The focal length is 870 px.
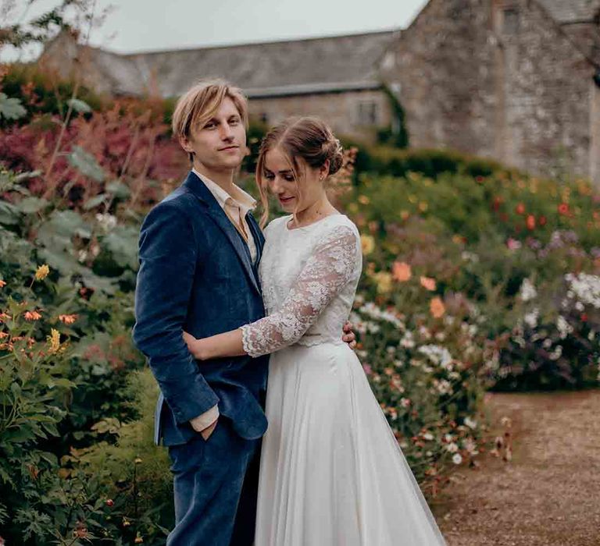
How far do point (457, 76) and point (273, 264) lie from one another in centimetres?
2208

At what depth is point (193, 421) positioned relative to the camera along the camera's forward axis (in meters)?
2.51

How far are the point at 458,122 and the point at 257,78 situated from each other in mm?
9001

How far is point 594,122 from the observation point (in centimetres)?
2336

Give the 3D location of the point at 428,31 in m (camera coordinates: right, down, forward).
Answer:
(3.52, -6.62, 23.73)

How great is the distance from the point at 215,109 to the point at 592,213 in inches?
358

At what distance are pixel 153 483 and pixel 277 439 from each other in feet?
3.01

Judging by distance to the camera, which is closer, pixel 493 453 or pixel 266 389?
pixel 266 389

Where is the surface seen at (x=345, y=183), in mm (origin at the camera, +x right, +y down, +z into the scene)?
(292, -571, 5535)

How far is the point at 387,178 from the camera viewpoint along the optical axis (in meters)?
12.0

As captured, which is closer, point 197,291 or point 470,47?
point 197,291

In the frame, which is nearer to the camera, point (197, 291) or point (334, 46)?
point (197, 291)

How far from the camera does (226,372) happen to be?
8.57ft

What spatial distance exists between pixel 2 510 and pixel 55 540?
221mm

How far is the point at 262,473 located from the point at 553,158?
2230 cm

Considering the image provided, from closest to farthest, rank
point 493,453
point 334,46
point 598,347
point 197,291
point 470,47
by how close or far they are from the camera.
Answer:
point 197,291 → point 493,453 → point 598,347 → point 470,47 → point 334,46

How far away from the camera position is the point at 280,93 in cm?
2873

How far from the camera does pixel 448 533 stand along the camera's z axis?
4062 mm

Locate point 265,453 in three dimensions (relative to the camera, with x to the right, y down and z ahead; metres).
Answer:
(-0.11, 0.58, 2.76)

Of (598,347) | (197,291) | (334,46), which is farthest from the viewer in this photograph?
(334,46)

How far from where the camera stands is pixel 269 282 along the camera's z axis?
2783 millimetres

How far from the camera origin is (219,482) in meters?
2.57

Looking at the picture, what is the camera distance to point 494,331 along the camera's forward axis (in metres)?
6.83
